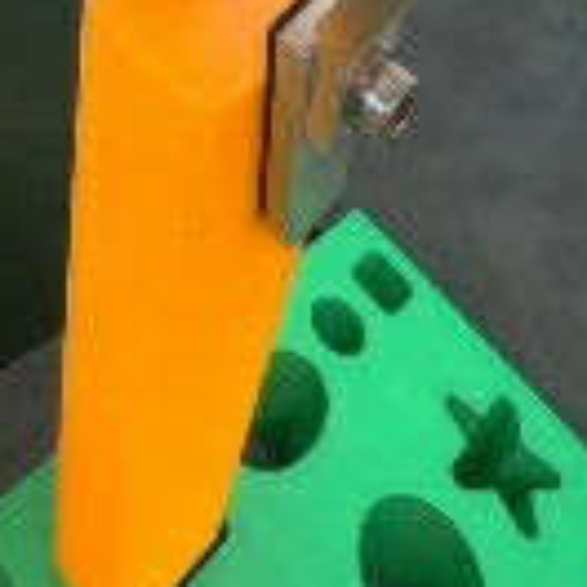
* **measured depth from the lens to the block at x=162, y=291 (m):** 0.128
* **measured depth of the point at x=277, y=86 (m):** 0.114
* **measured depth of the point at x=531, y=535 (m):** 0.305
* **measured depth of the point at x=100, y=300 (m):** 0.139
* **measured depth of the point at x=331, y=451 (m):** 0.283
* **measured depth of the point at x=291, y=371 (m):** 0.308
